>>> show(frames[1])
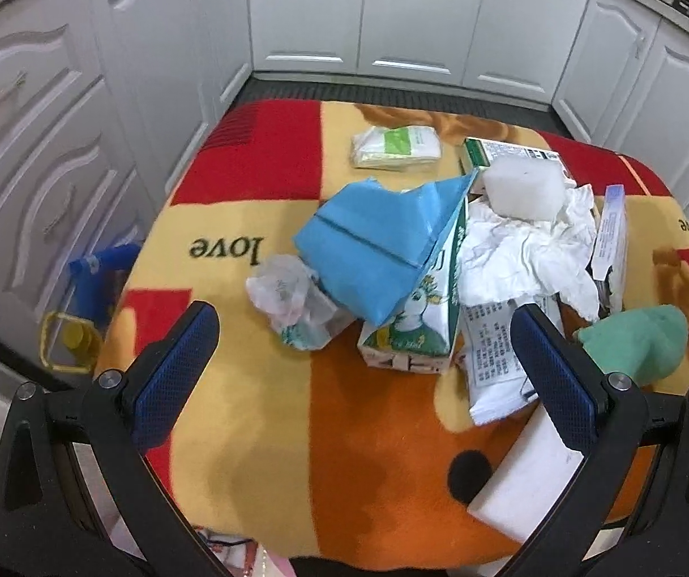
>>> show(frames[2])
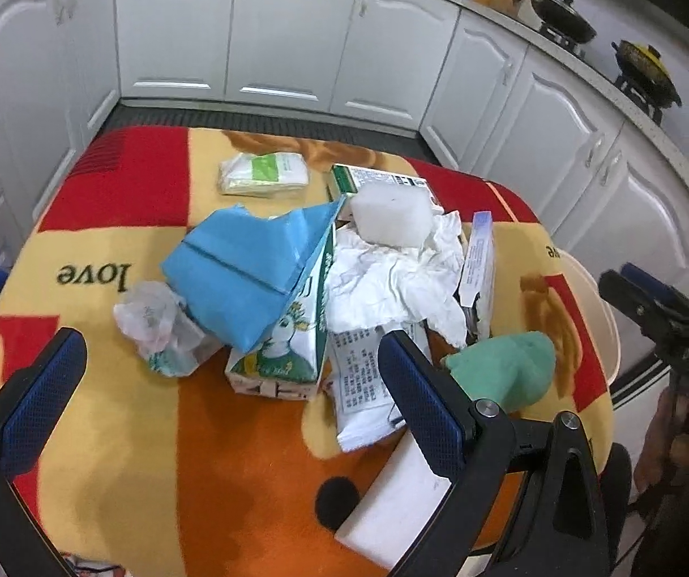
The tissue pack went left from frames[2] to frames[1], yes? no
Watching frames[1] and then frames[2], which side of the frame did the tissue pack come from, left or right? right
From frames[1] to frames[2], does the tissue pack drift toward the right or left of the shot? left
